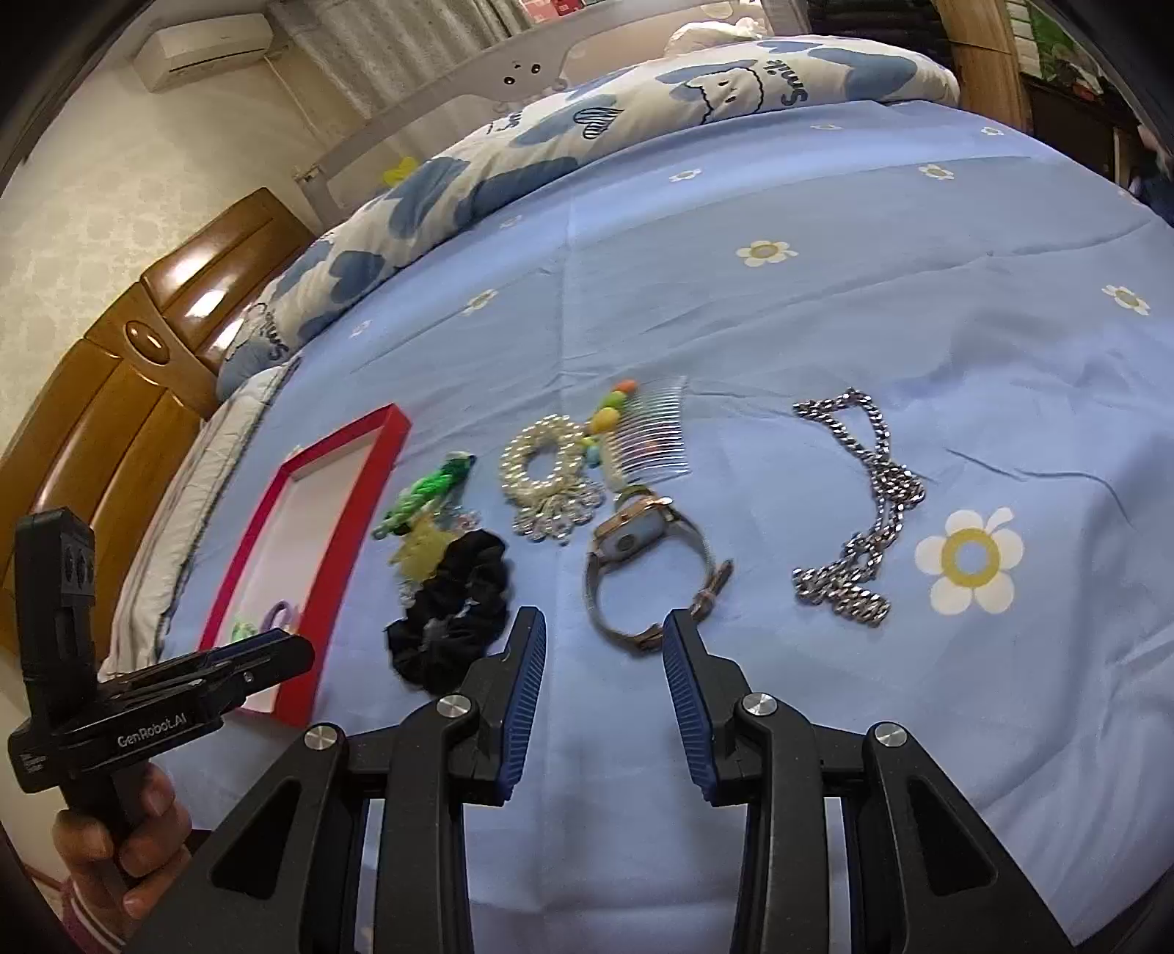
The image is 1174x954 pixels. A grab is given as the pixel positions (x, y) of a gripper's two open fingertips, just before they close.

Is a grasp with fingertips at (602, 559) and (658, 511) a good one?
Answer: No

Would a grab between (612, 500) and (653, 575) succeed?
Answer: Yes

